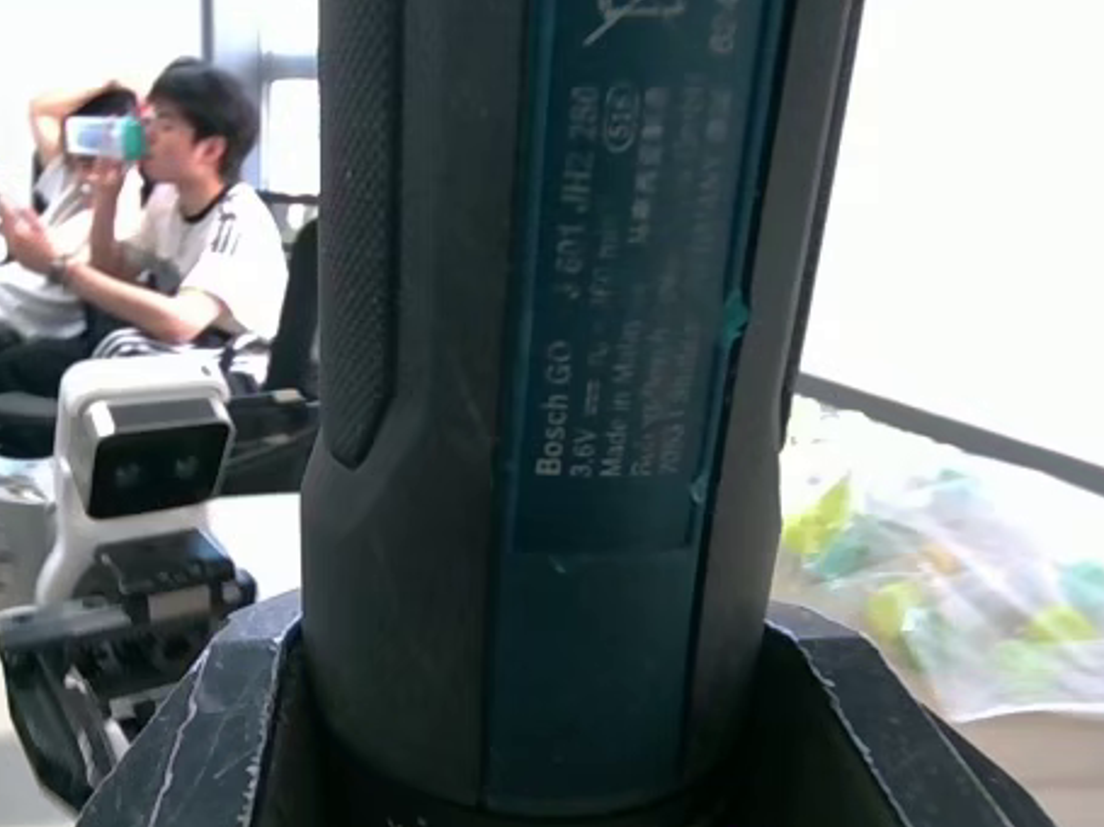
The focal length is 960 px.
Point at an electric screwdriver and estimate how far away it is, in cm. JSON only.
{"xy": [583, 124], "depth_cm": 5.5}
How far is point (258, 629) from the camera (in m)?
0.081
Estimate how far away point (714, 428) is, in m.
0.062
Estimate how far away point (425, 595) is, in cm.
6.5
